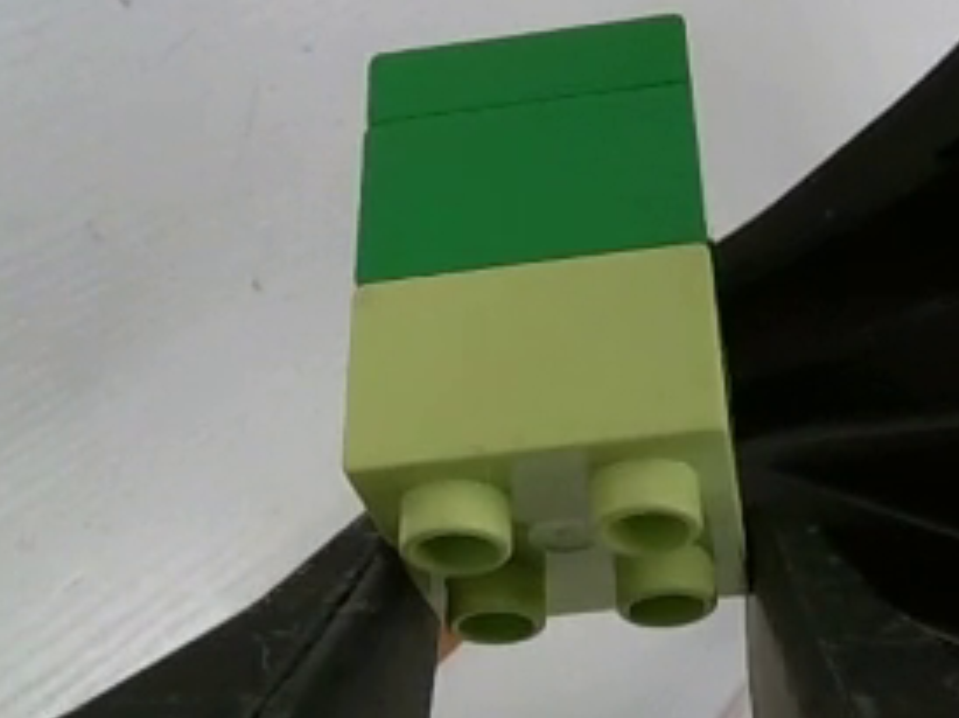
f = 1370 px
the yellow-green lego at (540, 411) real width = 1.2 inches
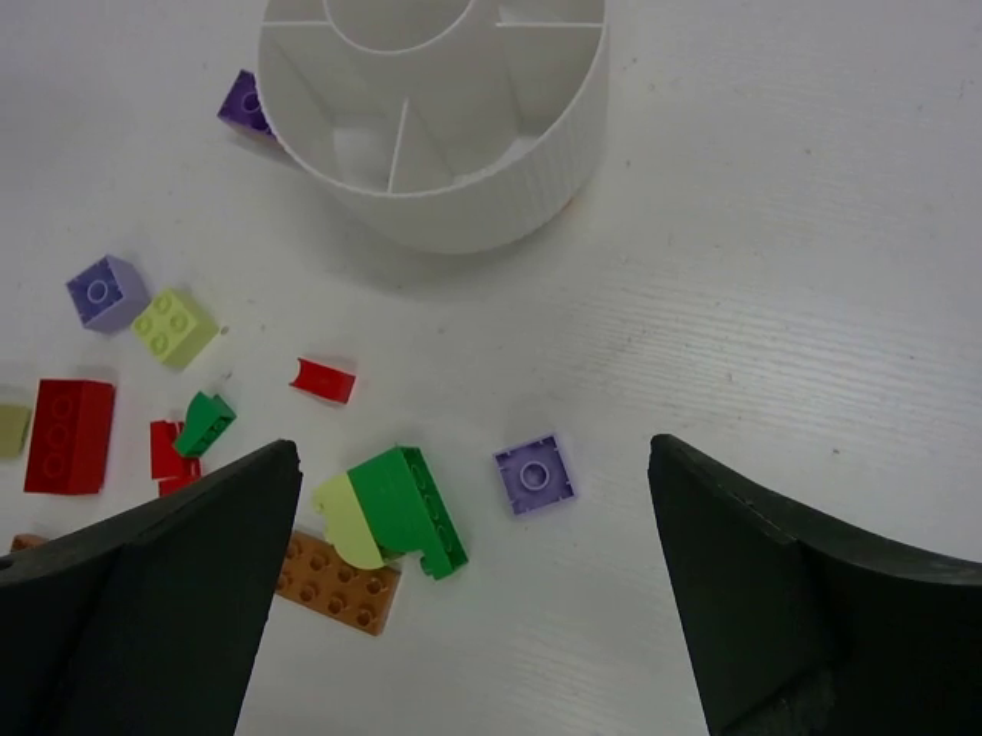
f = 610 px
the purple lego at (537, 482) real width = 1.1 inches
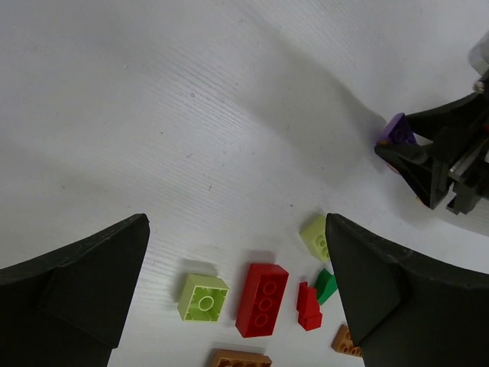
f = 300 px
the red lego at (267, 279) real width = 1.4 inches
